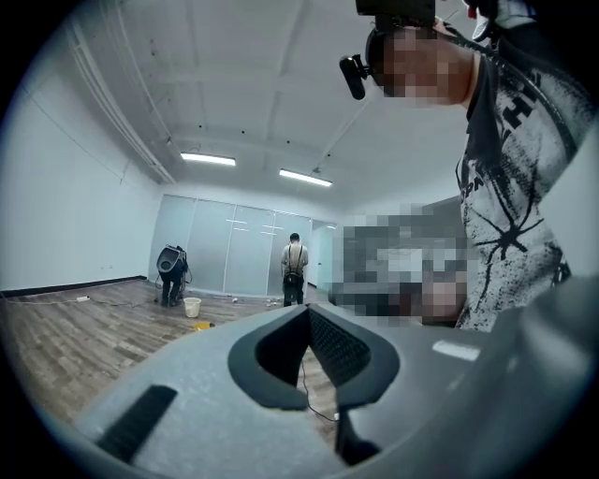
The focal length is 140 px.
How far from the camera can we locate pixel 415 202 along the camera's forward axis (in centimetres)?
218.4

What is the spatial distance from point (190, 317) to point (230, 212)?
8.903 ft

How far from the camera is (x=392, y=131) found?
2.308 metres

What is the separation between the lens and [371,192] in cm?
342.3

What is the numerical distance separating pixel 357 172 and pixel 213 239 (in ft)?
14.516

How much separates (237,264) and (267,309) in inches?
56.99

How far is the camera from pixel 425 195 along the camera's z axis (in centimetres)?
198.4

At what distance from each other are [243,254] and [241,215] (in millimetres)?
1080

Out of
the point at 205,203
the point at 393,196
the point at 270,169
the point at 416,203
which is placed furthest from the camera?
the point at 270,169

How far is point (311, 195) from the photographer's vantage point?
4.438 metres

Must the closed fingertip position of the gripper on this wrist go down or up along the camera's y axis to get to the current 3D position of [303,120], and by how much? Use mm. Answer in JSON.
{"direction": "up", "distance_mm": 2439}

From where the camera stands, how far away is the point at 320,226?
4.573 metres

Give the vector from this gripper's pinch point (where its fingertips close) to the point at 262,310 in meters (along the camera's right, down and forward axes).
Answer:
(-0.863, 1.479, 2.548)

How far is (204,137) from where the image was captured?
2.520m

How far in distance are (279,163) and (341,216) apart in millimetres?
2551

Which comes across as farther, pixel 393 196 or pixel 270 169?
pixel 270 169

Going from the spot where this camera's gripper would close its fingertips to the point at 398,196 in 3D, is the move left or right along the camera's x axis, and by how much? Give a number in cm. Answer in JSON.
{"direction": "right", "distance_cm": 193.9}

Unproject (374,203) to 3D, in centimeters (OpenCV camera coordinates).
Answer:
(171.2, -79.0, 316.8)

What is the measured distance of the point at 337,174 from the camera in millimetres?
3905

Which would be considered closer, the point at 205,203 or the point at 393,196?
the point at 393,196

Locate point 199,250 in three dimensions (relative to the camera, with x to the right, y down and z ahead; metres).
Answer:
(-2.713, 0.371, 3.189)

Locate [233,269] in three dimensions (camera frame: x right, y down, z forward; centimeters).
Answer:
(-183.7, 88.5, 340.8)

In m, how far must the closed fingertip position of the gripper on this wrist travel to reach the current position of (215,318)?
2.639

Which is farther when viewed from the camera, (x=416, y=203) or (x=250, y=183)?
(x=250, y=183)

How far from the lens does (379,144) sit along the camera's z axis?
8.960 feet

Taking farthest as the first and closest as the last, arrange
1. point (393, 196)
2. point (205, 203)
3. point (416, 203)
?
1. point (205, 203)
2. point (393, 196)
3. point (416, 203)

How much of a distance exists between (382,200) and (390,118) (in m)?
1.778
